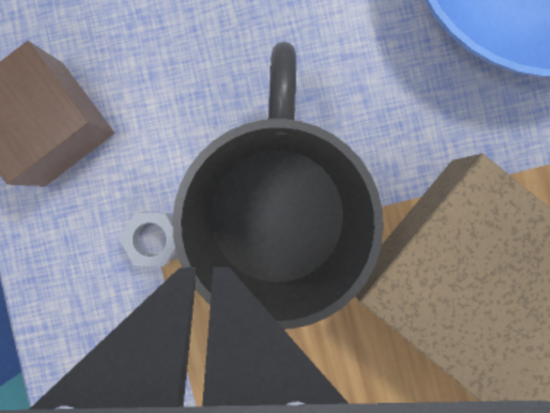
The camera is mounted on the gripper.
### What is the direct line distance between the nut at <134, 244> and the spot at <323, 67> in centimeters? Number only.
12.9

### Could you estimate how far the cube at <31, 117> is from the camera in centimeters? Number only.
26.6

### Estimate the distance between the camera and the nut at <134, 244>. In centimeters, please. Number only.
30.1

